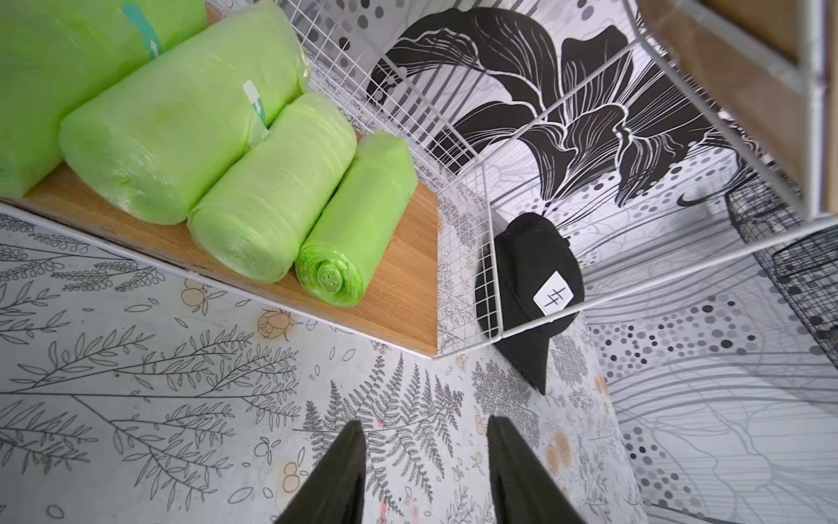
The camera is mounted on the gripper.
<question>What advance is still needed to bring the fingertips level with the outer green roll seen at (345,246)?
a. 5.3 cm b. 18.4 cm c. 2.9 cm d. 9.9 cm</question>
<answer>d</answer>
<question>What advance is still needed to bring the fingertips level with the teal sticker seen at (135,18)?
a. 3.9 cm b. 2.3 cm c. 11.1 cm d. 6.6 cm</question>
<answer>c</answer>
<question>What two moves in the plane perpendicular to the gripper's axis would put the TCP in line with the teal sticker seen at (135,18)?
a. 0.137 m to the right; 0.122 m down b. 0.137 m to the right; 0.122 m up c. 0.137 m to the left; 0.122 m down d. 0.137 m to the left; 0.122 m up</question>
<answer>d</answer>
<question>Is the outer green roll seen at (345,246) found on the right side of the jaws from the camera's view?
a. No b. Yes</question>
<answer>a</answer>
